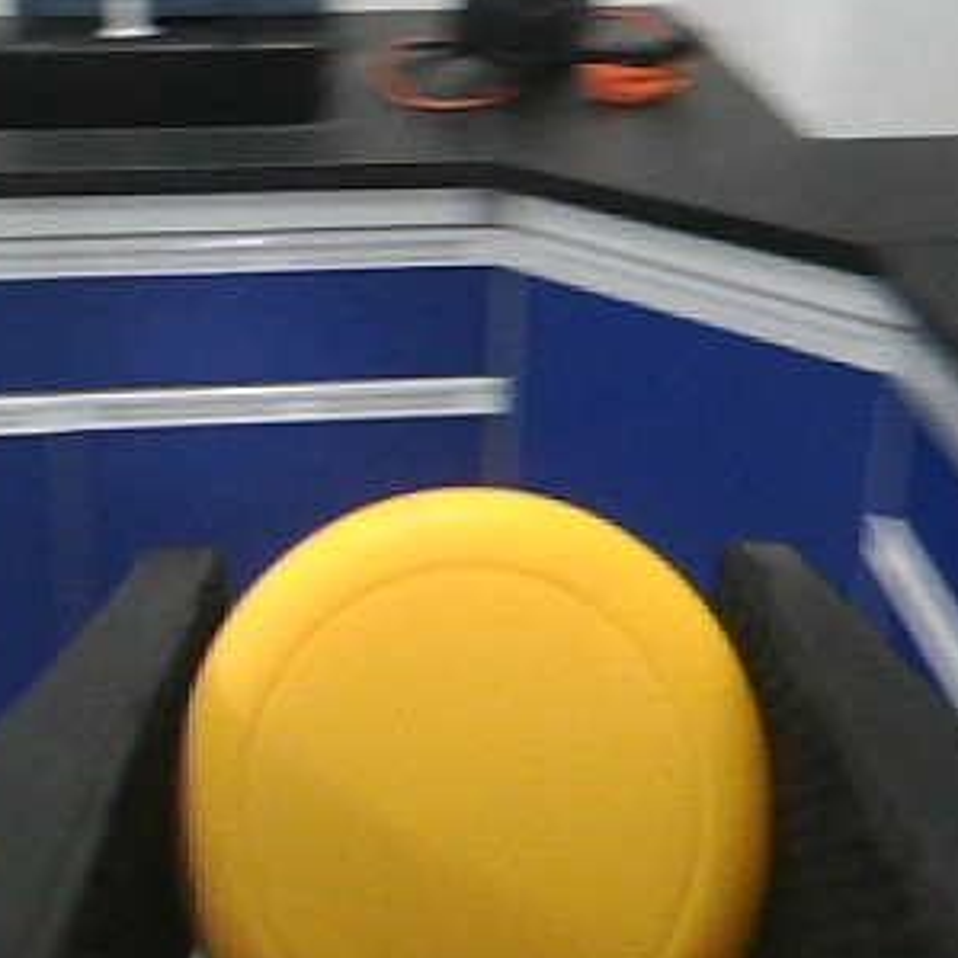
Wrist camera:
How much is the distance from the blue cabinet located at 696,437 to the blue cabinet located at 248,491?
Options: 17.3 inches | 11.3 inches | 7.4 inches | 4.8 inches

17.3 inches

